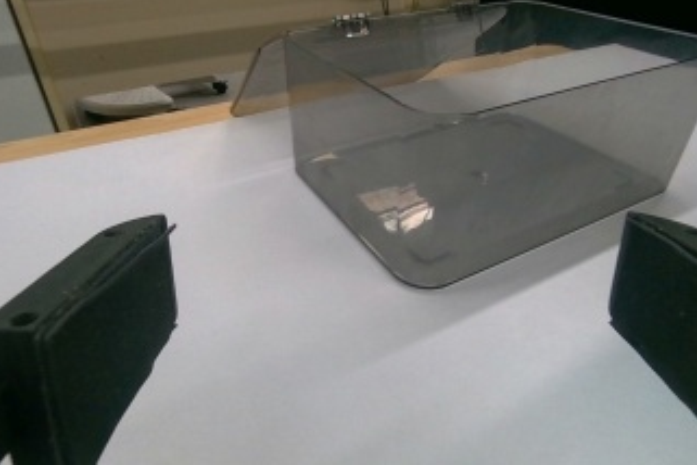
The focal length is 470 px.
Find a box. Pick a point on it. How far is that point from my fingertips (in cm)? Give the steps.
Where the fingertips would meet: pixel (381, 235), depth ≈ 11.4 cm
Box: pixel (491, 120), depth ≈ 19.7 cm
Ahead = object depth − fingertip depth = 19.7 − 11.4 = 8.3 cm
Right of the fingertips ≈ 5.3 cm
Down from the fingertips ≈ -4.3 cm
Total distance = √(ahead² + right² + down²) = √(8.3² + 5.3² + (-4.3)²) = 10.7 cm
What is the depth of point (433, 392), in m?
0.195
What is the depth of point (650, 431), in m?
0.179
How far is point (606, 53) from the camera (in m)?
0.343
